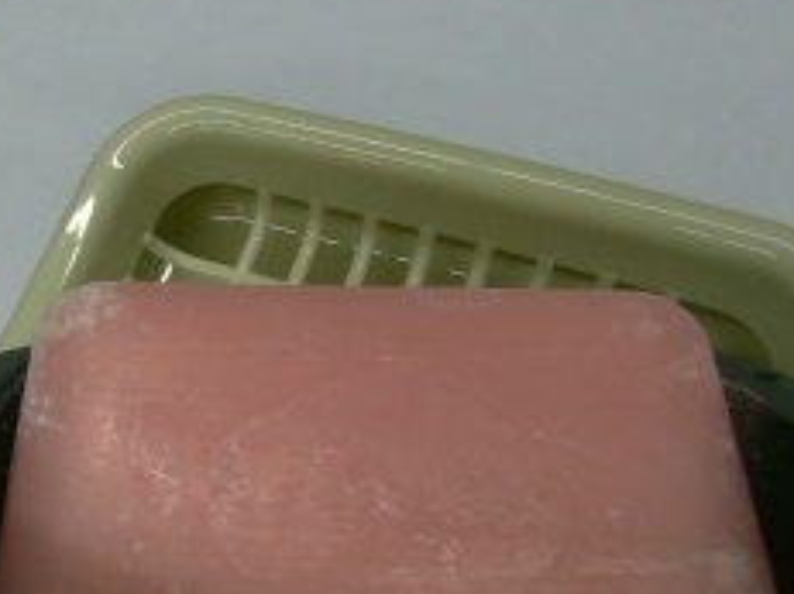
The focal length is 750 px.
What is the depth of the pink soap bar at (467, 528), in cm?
7.0
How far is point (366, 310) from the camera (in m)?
0.079
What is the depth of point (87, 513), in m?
0.067
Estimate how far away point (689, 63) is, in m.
0.154
